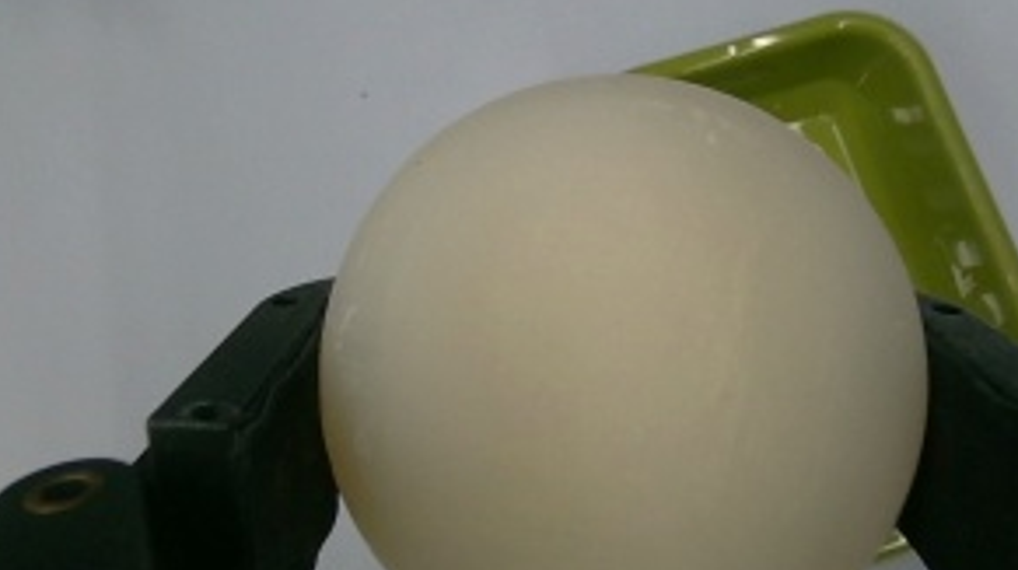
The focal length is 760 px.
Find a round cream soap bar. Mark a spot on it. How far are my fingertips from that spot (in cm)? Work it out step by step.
Where the fingertips would meet: pixel (587, 313), depth ≈ 11.2 cm
Round cream soap bar: pixel (624, 344), depth ≈ 7.2 cm
Ahead = object depth - fingertip depth = 7.2 - 11.2 = -4.0 cm
Right of the fingertips ≈ 0.0 cm
Down from the fingertips ≈ 0.1 cm
Total distance = √(ahead² + right² + down²) = √((-4.0)² + 0.0² + 0.1²) = 4.0 cm
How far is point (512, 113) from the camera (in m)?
0.081
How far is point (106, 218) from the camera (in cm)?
24.3
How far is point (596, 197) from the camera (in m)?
0.074
